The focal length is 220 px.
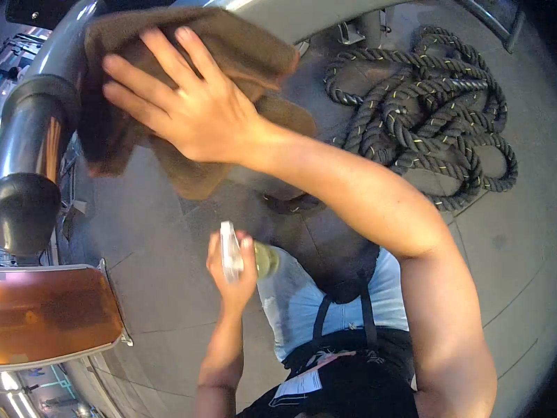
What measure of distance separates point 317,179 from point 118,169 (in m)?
0.206

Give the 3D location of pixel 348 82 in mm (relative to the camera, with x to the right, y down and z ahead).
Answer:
(282, -485, 696)

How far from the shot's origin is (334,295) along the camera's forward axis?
0.649 m

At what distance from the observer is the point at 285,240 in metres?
0.764

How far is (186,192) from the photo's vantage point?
0.283m

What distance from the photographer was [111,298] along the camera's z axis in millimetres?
1094

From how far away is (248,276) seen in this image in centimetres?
31.1

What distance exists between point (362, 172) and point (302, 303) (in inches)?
17.62

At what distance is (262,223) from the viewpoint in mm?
799

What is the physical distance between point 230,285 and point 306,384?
0.200 metres

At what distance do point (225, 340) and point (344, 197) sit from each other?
1.017 ft

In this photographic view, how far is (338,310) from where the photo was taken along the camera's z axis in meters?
0.490

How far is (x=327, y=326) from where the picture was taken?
18.14 inches

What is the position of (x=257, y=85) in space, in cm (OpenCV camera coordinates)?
(-1.8, -11.8, 18.1)

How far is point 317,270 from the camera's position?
700 mm

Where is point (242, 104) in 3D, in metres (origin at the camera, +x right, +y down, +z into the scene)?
(-0.034, -0.103, 0.192)
